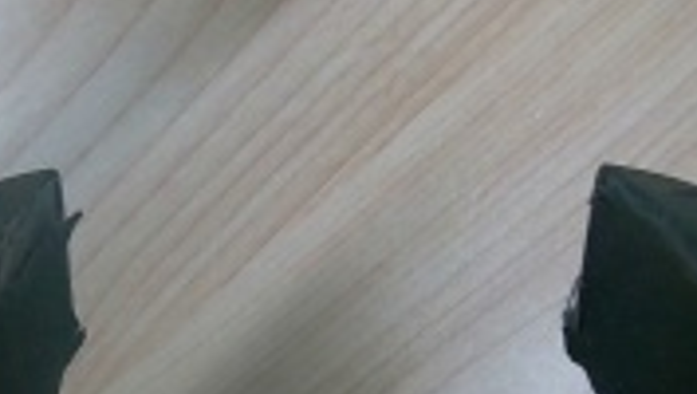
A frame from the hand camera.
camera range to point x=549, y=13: 17 centimetres
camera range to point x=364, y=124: 16 centimetres
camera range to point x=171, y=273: 14 centimetres
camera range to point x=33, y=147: 15 centimetres
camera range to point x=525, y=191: 16 centimetres
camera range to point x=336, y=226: 15 centimetres
